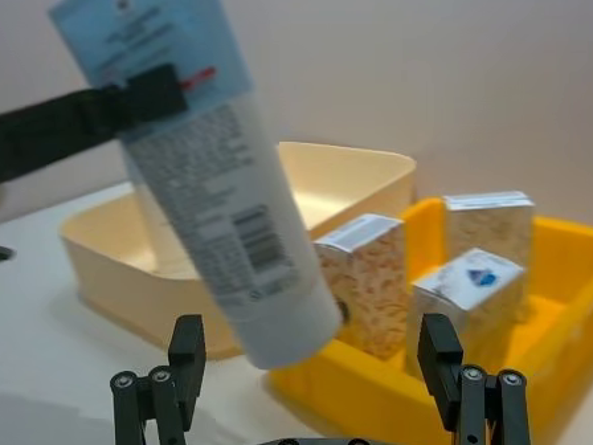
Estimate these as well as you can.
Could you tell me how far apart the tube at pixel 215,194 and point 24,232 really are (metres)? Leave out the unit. 0.629
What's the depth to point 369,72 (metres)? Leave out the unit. 0.601
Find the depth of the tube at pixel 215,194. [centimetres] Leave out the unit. 20.4
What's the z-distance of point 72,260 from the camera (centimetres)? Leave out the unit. 50.4
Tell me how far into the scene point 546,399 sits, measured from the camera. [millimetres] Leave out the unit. 315
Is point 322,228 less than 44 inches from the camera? yes
